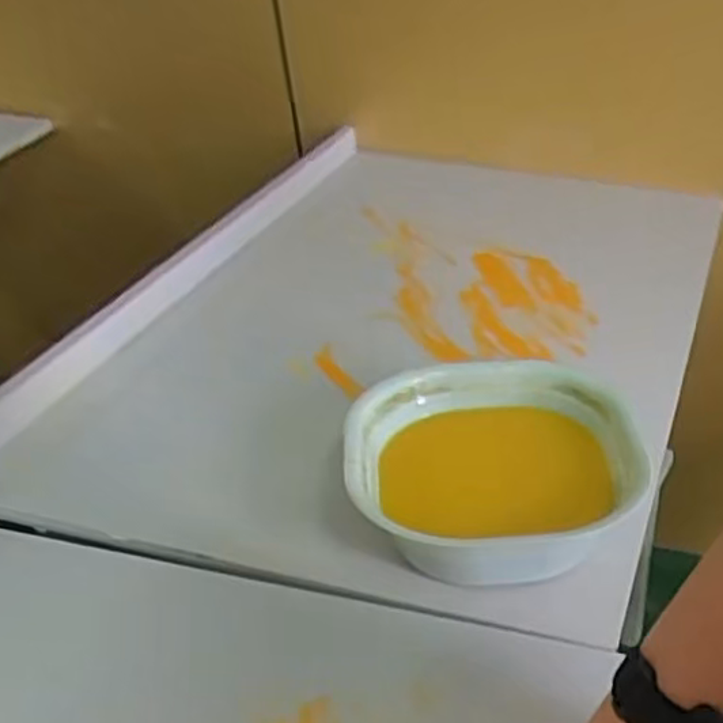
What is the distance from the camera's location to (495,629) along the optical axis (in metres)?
0.614

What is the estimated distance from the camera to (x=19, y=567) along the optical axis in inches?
29.00

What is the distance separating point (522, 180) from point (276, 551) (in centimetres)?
85.8

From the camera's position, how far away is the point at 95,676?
24.58 inches

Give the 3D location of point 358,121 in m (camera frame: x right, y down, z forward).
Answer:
(0.014, -0.560, 2.255)

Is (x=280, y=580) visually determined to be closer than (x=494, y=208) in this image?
Yes

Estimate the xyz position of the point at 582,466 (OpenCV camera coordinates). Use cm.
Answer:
(19.2, 9.1, 70.8)

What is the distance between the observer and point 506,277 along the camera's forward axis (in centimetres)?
114.4

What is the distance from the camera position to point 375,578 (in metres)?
0.669

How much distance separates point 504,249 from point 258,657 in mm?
741

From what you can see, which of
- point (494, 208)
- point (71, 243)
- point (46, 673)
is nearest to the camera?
point (46, 673)

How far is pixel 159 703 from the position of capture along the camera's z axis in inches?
23.32

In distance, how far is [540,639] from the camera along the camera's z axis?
23.65 inches

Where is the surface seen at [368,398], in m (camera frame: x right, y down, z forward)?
(0.010, 0.036, 0.749)

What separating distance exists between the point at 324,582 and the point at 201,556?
0.110 m

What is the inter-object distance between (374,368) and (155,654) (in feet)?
1.507

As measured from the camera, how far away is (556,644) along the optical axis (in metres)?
0.593

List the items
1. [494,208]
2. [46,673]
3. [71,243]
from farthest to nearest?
[71,243], [494,208], [46,673]

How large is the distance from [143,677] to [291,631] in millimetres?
109

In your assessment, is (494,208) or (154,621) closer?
(154,621)

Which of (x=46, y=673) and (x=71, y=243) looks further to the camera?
(x=71, y=243)

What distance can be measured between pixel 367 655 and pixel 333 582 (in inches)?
3.17

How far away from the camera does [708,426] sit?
137.9cm
